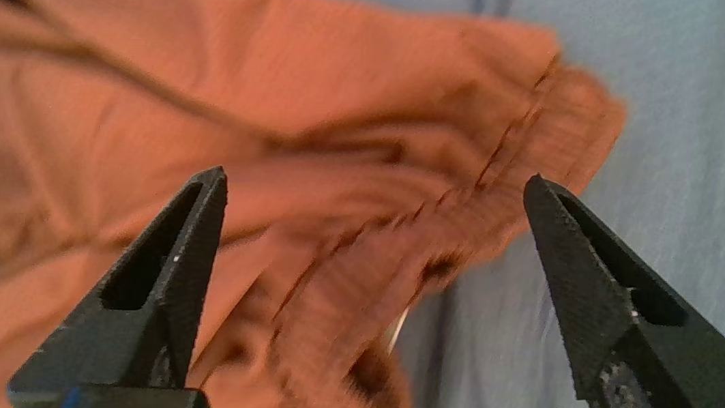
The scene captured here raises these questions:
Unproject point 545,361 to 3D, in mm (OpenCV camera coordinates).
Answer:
(86, 74, 211)

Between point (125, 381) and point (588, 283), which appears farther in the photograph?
point (588, 283)

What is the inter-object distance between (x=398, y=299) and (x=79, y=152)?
0.662ft

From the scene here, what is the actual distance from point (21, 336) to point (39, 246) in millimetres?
51

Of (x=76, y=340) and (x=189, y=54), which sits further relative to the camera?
(x=189, y=54)

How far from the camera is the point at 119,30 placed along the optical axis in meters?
0.235

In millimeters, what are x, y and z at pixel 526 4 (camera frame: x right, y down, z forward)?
(79, -97, 214)

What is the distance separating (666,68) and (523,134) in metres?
0.071

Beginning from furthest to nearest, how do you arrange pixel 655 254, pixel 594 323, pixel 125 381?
pixel 655 254
pixel 594 323
pixel 125 381

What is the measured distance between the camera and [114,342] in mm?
65

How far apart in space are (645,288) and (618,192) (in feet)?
0.446

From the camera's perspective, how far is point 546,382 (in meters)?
0.211

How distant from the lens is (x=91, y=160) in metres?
0.239

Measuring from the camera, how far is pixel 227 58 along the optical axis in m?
0.213

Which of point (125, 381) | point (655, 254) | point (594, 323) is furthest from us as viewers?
point (655, 254)

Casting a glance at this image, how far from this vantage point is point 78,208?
24.3 centimetres

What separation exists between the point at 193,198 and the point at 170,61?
16.1cm

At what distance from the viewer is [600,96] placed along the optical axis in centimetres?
20.3

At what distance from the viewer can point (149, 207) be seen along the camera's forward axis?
231 mm

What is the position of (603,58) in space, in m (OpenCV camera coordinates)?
(0.111, -0.067, 0.206)

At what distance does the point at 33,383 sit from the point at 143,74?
211mm

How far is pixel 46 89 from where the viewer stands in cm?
24.4

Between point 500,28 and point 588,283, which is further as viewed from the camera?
point 500,28
